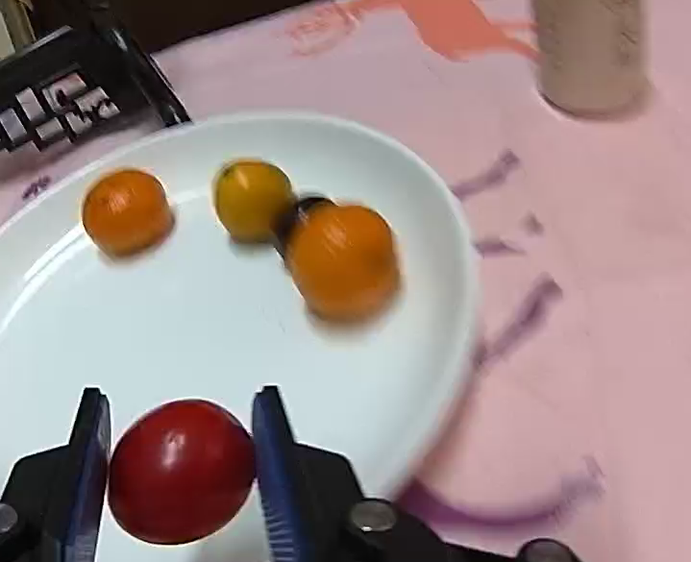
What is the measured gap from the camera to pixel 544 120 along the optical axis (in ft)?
0.975

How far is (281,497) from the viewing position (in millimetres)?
92

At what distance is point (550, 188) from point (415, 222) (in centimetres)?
7.5

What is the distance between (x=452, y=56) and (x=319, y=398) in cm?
25.9

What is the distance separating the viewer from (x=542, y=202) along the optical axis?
255 millimetres

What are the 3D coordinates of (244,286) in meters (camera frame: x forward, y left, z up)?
(0.257, 0.044, -0.003)

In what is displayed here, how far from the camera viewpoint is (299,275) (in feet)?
0.696

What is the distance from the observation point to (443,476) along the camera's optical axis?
18.2 centimetres

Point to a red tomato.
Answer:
(184, 471)

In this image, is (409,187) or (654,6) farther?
(654,6)

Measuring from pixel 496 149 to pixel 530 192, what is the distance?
0.038 meters

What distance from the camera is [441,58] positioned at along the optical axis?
0.369 meters

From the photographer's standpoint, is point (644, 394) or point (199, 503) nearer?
point (199, 503)

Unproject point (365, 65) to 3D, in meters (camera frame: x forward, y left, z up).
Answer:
(0.385, -0.019, 0.144)

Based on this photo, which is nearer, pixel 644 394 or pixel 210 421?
pixel 210 421

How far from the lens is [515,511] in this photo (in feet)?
0.549

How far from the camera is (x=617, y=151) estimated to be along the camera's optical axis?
267 millimetres

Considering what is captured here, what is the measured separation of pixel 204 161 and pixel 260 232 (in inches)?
2.79
